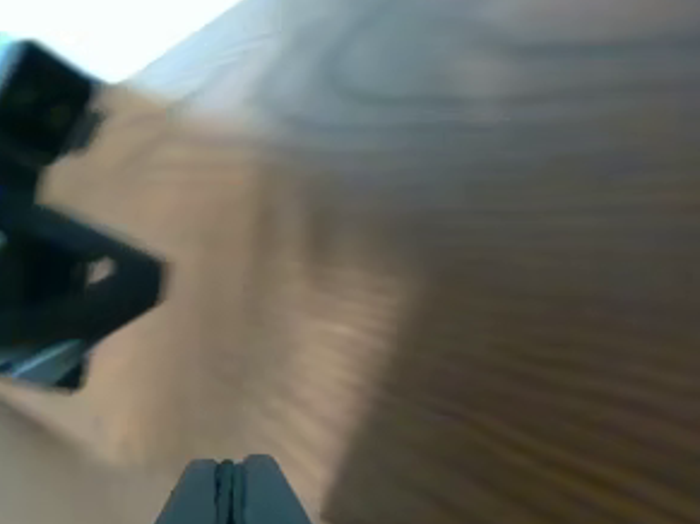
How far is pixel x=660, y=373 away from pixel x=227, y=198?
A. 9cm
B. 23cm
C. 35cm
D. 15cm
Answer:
C.
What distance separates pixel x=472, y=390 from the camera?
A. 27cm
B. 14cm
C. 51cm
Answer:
A.
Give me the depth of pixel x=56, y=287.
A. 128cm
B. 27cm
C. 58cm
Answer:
B.
